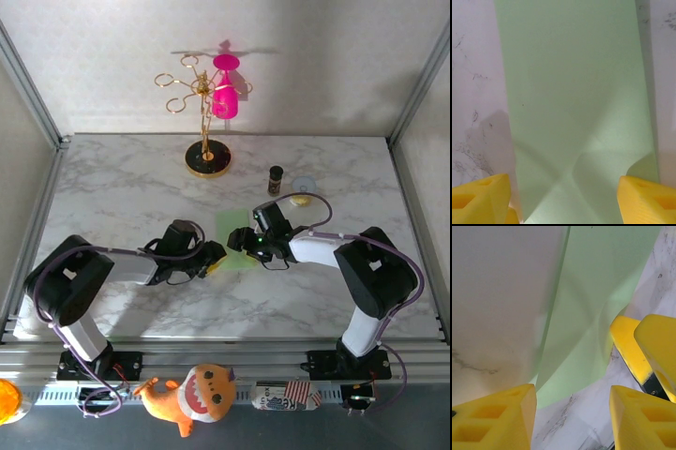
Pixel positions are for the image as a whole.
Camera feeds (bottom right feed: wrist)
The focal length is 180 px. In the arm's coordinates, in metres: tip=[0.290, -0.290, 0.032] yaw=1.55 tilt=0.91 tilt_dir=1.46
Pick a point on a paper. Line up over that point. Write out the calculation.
Paper: at (595, 296)
Where the gripper would land: (543, 374)
Offset right in the image ≈ 0.048 m
Offset up in the image ≈ 0.034 m
Image right, in the arm's axes = (cos(yaw), sin(yaw)) = (cos(1.55), sin(1.55)) = (0.021, 1.000)
Image up, in the arm's axes = (-sin(yaw), cos(yaw)) = (-1.000, 0.021)
Move = offset right · image right + offset up · image up = 0.048 · (0.021, 1.000) + 0.034 · (-1.000, 0.021) = (-0.033, 0.049) m
Target = tip + move = (0.290, -0.290) + (-0.033, 0.049) = (0.257, -0.241) m
Length of the move = √((-0.033)² + 0.049²) = 0.059 m
Lined up to begin with (within 0.02 m)? 0.059 ≥ 0.02, so no
